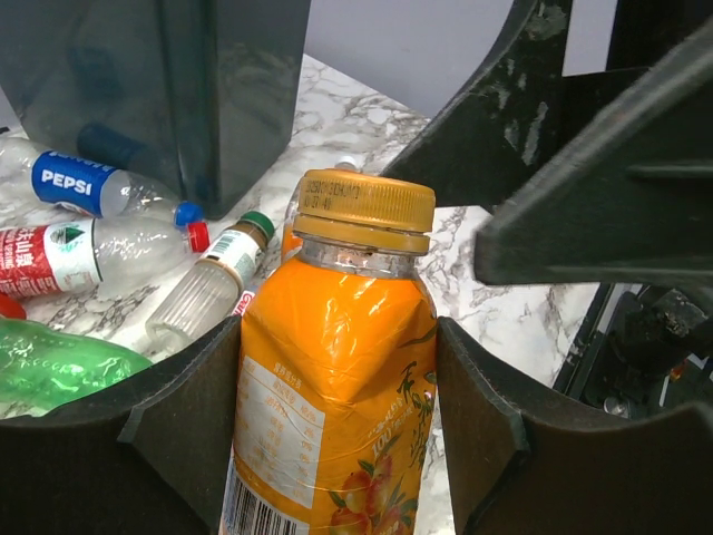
### Is the point at (305, 233) or the point at (50, 156) the nearer one? Tell me briefly.
the point at (305, 233)

### What's farther from the viewpoint: the point at (287, 366) or the point at (265, 69)? Tell me briefly.
The point at (265, 69) sits farther back.

### Nearer to camera: the point at (401, 129), or the point at (298, 370)? Tell me briefly.
The point at (298, 370), it seems.

### The point at (446, 330) — depth, in centimeters? Tell me briefly.
Approximately 12.9 cm.

### Estimate the real-world distance between the point at (446, 330) and the point at (305, 233). Use centimeters. Tell me briefly.
They're about 5.0 cm apart.

